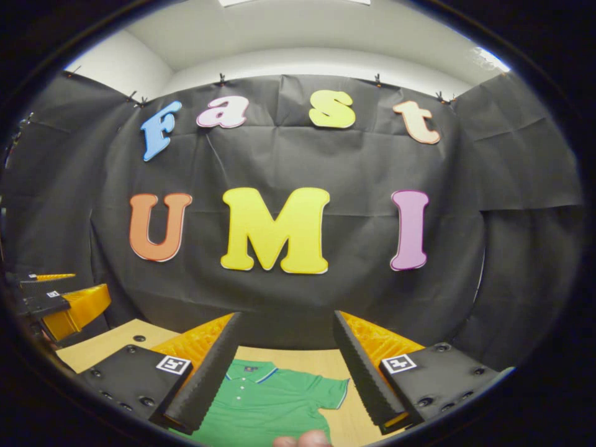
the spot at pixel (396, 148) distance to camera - 0.70 metres
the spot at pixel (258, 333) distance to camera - 0.59 metres
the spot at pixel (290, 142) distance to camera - 0.71 metres
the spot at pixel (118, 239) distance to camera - 0.58 metres
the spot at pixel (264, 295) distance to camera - 0.59 metres
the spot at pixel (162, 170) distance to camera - 0.66 metres
